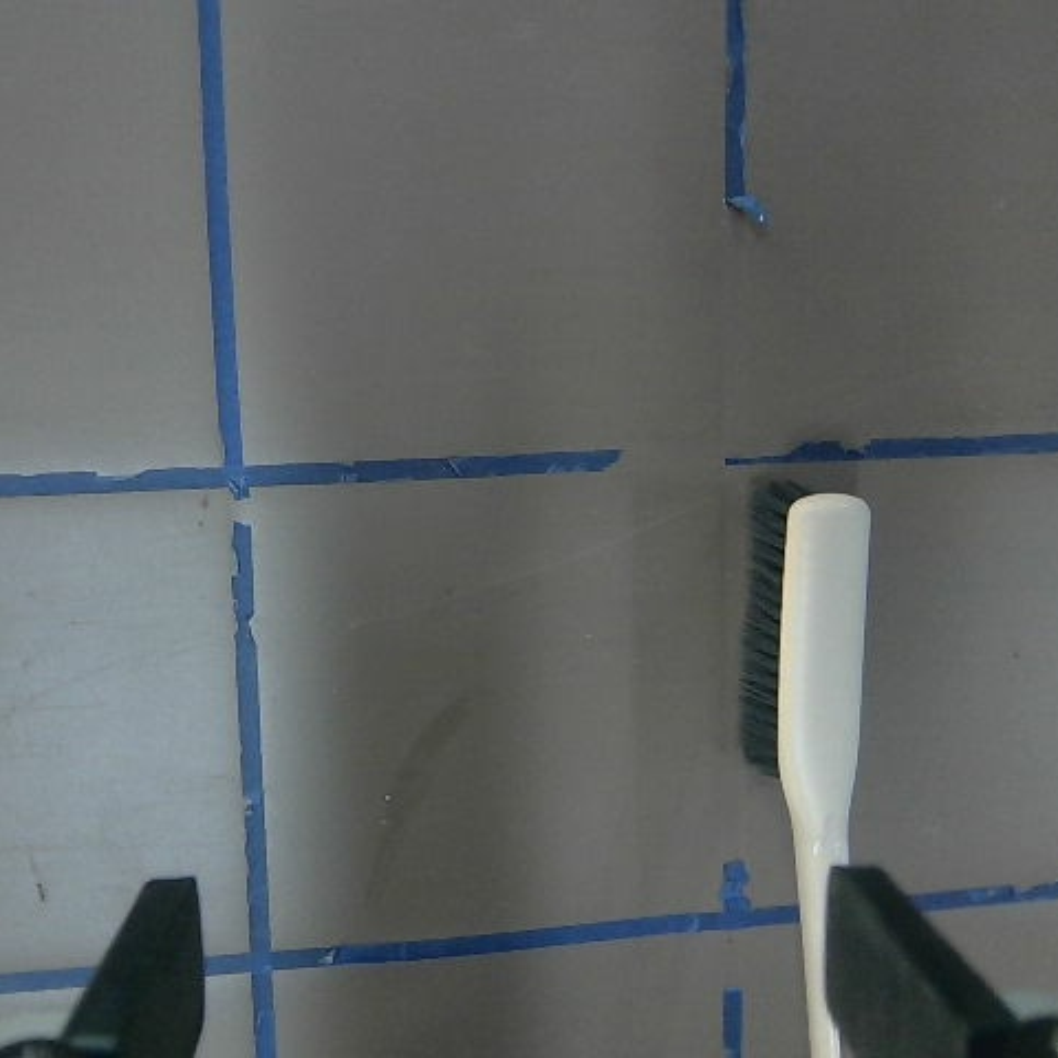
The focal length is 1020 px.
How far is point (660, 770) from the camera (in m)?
0.52
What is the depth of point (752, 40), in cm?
48.2
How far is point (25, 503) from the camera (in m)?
0.47
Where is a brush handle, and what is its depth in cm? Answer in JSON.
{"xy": [829, 527], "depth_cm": 45.9}
